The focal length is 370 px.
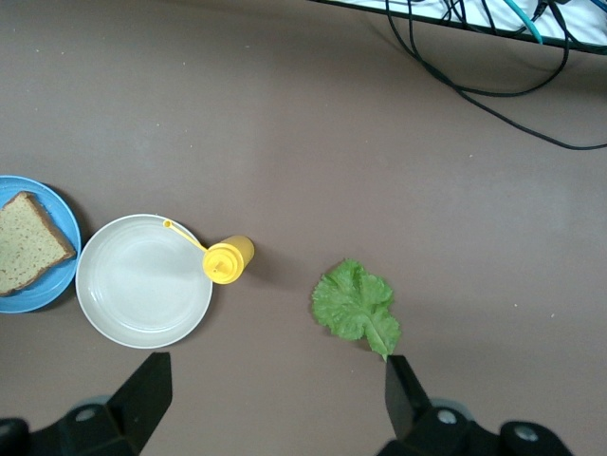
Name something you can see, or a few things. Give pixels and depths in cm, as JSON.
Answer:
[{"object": "ruffled green lettuce leaf", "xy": [357, 305], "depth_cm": 56.4}]

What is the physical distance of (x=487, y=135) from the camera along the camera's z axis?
0.572m

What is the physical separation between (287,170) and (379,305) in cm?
25.0

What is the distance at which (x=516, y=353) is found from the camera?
59.1 centimetres

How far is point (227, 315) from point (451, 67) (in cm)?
51.7

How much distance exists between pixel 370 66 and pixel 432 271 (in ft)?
1.085

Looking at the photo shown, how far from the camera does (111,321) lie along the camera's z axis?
0.549 meters

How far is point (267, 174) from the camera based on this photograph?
0.560m

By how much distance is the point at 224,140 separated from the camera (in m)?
0.555

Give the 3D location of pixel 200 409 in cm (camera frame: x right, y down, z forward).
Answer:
(-16.6, 28.4, 57.4)

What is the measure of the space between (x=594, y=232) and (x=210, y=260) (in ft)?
1.965

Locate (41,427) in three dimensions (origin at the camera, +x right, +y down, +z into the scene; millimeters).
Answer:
(-410, 306, 564)

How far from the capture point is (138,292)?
1.823 ft

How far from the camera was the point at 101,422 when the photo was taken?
10.3 cm

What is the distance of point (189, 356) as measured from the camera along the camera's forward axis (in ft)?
1.868

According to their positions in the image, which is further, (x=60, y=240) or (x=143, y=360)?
(x=143, y=360)
